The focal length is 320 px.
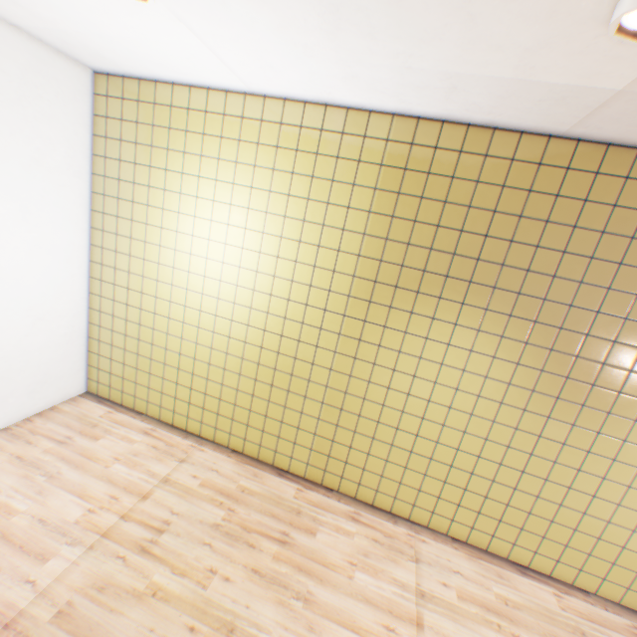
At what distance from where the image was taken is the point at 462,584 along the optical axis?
10.9 ft

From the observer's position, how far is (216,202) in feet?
12.5

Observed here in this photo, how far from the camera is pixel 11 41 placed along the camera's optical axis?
10.1 feet

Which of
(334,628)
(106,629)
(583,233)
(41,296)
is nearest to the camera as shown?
(106,629)

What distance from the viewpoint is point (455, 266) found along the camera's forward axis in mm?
3248

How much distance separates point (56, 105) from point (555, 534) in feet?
24.2

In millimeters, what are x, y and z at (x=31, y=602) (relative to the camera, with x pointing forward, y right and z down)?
(2463, -2220, 2197)

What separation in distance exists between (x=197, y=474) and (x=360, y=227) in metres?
3.55

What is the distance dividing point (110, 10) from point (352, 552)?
5.30m

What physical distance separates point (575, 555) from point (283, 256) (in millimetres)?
4685

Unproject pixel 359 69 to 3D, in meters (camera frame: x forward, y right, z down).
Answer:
(2.44, 0.32, -1.91)

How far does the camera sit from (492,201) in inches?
120

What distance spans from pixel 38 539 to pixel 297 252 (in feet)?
12.1

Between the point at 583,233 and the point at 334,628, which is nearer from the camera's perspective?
the point at 334,628

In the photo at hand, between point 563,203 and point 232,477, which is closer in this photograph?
point 563,203

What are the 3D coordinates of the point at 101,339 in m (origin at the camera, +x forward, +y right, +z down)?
(4.74, -3.24, 0.32)

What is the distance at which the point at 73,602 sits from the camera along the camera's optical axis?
2518mm

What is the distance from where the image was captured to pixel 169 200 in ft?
13.0

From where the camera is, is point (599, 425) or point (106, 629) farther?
point (599, 425)

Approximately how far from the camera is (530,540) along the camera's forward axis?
363cm

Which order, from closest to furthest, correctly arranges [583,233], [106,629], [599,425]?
[106,629] → [583,233] → [599,425]

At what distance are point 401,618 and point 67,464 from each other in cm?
390

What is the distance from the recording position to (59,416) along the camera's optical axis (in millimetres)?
4387
